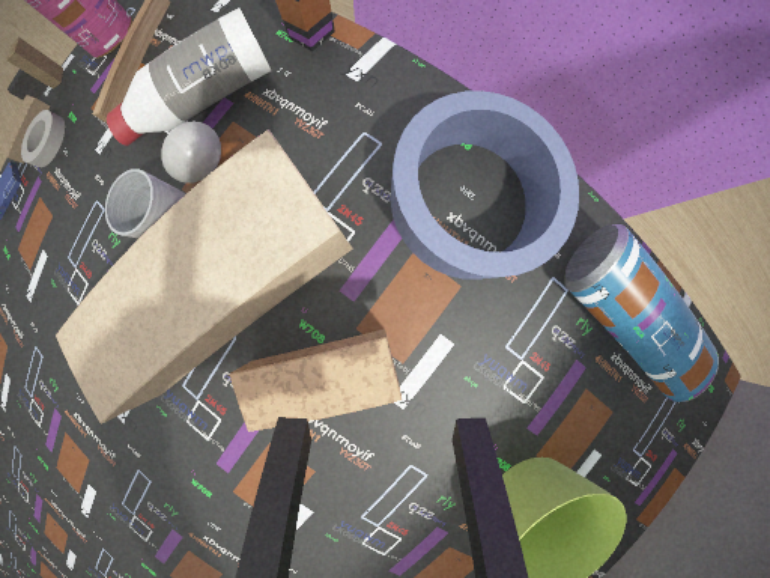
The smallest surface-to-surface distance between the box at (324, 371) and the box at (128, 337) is 1.9 cm.
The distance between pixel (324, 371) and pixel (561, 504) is 14.4 cm.
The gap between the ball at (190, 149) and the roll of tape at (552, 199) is 10.9 cm.
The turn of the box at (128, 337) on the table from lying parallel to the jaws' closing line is 35°.
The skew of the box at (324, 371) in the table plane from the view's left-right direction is 14°.
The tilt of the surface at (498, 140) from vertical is 0°.
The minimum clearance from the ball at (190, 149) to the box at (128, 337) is 3.3 cm.
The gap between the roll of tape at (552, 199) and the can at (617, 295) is 2.5 cm.
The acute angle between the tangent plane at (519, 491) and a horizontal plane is 82°.
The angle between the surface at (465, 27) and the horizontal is 90°.
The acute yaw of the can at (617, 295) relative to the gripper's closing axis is 39°.
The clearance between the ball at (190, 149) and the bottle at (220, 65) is 0.8 cm.
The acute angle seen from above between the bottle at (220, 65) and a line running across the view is 27°.
